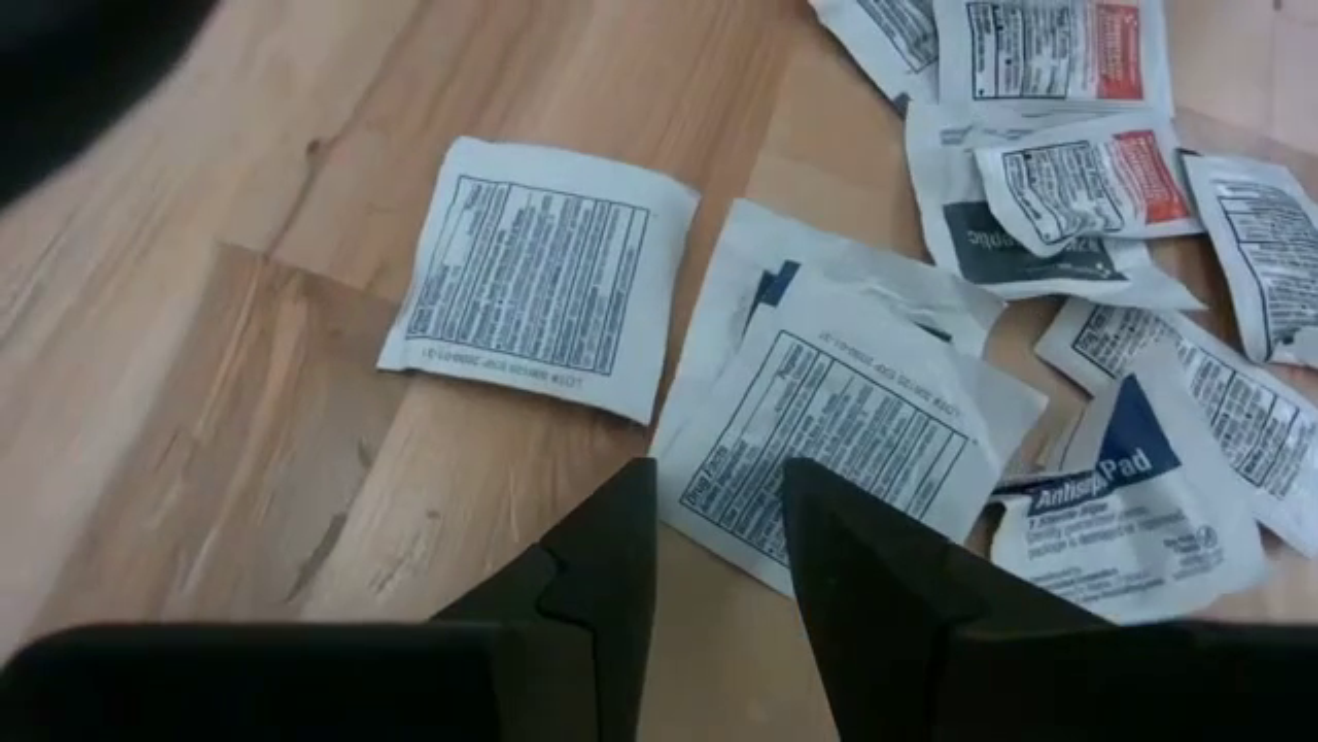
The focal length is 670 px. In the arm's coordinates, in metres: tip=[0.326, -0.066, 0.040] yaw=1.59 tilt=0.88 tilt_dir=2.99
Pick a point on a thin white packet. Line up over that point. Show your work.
Thin white packet: at (1257, 205)
Going straight down, the gripper lands at: (724, 493)
Offset right in the image ≈ 0.121 m
Offset up in the image ≈ 0.069 m
Image right, in the arm's axes = (cos(yaw), sin(yaw)) = (cos(1.59), sin(1.59)) = (-0.019, 1.000)
Image up, in the arm's axes = (-sin(yaw), cos(yaw)) = (-1.000, -0.019)
Move = offset right × image right + offset up × image up = 0.121 × (-0.019, 1.000) + 0.069 × (-1.000, -0.019) = (-0.071, 0.120) m
New position = tip + move = (0.326, -0.066) + (-0.071, 0.120) = (0.255, 0.054) m
Length of the move = √((-0.071)² + 0.120²) = 0.139 m
Already lined up (within 0.02 m)? 0.139 ≥ 0.02, so no
